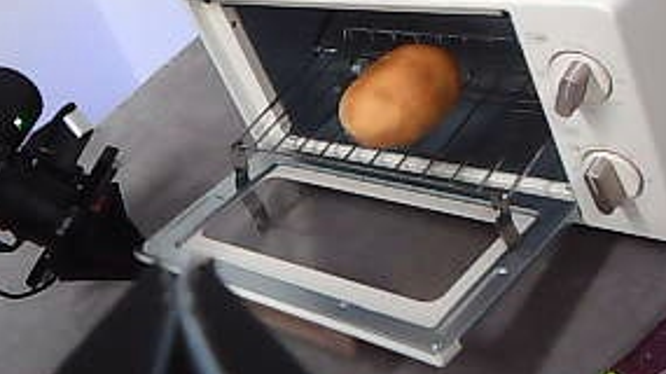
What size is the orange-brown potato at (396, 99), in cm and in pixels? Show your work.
Actual span ≈ 8.6 cm
Edge pixels: (351, 134), (452, 58)
Span in the image = sqrt((452 - 351)^2 + (134 - 58)^2) = 126 px
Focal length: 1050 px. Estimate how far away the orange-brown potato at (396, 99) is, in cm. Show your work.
Distance = focal length * actual span / span in the image = 1050 * 8.6 / 126 = 71.7 cm
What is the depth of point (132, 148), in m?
1.073
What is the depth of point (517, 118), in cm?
70.5
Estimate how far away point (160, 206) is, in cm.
96.6
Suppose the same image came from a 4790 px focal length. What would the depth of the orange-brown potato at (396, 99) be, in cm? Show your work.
Distance = focal length * actual span / span in the image = 4790 * 8.6 / 126 = 326.9 cm
